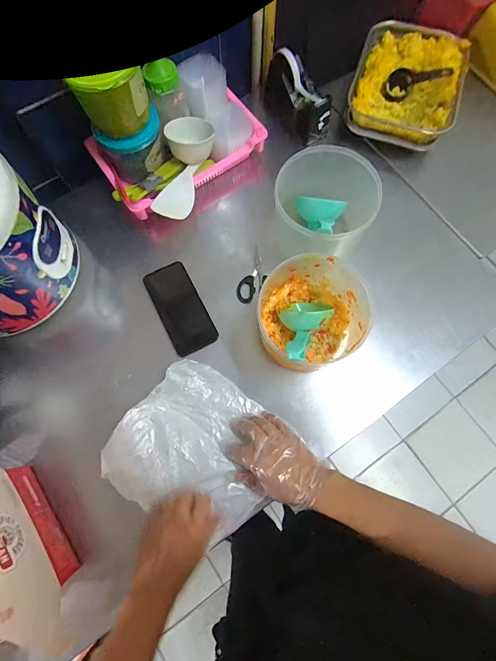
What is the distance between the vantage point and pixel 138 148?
56.5 centimetres

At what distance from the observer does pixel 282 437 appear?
48.5 cm

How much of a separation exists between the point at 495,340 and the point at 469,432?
419 millimetres

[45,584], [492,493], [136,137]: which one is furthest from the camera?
[492,493]

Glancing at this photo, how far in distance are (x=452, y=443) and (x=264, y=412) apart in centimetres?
115.6

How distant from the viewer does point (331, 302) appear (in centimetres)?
55.7

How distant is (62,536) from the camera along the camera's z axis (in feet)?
1.58

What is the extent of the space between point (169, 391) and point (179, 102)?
1.675ft

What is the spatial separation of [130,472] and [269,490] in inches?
8.42

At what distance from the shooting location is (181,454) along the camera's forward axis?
0.51 metres

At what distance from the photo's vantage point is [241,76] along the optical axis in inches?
28.83

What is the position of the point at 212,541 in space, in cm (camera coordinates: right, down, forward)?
(-5.2, 31.3, 47.5)

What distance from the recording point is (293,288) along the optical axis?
0.56 m

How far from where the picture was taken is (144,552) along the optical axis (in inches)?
15.79

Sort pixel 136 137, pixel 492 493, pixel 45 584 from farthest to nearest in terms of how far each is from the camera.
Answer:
pixel 492 493, pixel 136 137, pixel 45 584

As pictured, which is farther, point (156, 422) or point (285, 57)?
point (285, 57)

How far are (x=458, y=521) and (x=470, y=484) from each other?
0.480 ft

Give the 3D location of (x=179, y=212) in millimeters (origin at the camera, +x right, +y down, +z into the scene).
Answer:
(-124, -215, 583)

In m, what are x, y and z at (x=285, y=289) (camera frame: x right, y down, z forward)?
(0.064, -0.070, 0.550)

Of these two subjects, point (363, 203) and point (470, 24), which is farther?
point (470, 24)

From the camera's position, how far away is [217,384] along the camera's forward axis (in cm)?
55.2

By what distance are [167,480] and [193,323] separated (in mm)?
262

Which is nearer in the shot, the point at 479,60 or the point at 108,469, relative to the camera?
the point at 108,469
